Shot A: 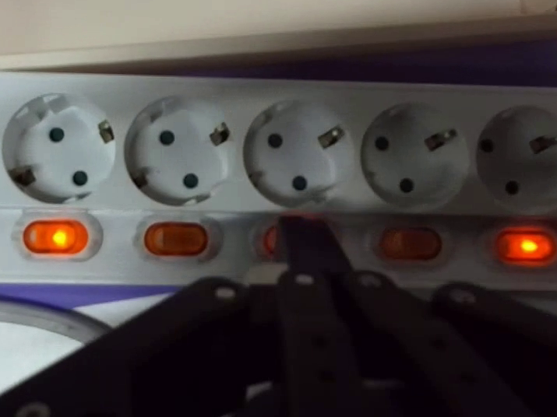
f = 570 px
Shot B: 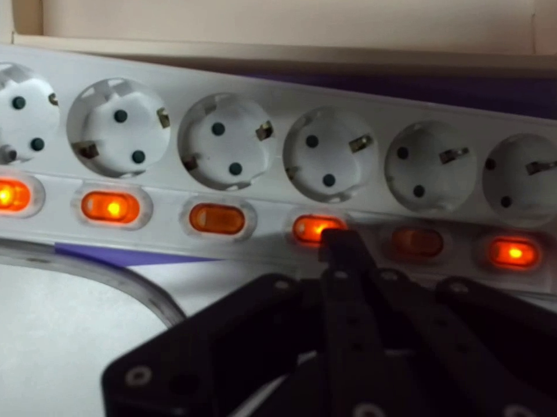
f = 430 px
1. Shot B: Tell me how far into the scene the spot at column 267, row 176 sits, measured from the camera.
Around 170 mm.
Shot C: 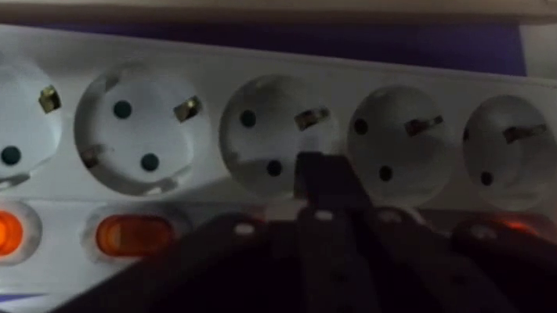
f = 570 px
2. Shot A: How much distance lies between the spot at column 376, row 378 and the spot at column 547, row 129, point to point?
They're about 157 mm apart.
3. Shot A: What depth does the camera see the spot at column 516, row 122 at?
I'd say 230 mm.
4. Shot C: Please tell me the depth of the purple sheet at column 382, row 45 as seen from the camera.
The depth is 236 mm.
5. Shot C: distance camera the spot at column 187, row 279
Close to 103 mm.
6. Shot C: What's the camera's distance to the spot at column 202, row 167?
The depth is 166 mm.
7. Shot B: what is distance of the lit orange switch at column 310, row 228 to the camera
I'd estimate 174 mm.
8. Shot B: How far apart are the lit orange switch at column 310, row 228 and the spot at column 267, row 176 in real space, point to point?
About 28 mm.
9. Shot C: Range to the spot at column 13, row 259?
It's 149 mm away.
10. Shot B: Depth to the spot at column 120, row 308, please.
I'd estimate 201 mm.
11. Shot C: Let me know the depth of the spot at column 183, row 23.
It's roughly 197 mm from the lens.
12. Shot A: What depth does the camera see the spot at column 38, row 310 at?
Roughly 215 mm from the viewpoint.
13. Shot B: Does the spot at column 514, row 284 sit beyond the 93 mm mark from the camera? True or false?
True
